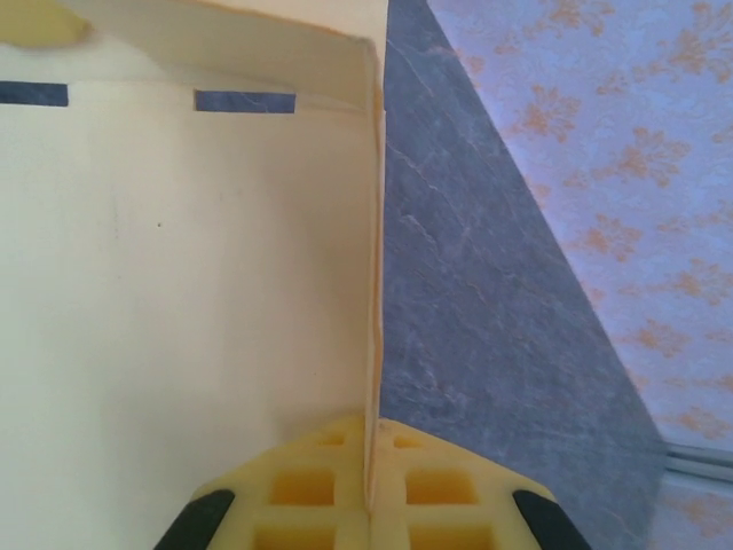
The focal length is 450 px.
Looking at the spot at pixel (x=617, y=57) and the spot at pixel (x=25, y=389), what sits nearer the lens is the spot at pixel (x=25, y=389).
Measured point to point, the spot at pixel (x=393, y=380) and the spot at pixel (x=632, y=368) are 376 millimeters apart.
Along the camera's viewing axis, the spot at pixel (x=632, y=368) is 531 millimeters out.
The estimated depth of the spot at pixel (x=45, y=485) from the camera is 140 millimeters.
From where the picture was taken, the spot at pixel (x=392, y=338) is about 308 millimeters away.
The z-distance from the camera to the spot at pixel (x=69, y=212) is 140 millimeters.
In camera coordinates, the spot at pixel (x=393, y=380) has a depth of 305 millimeters.
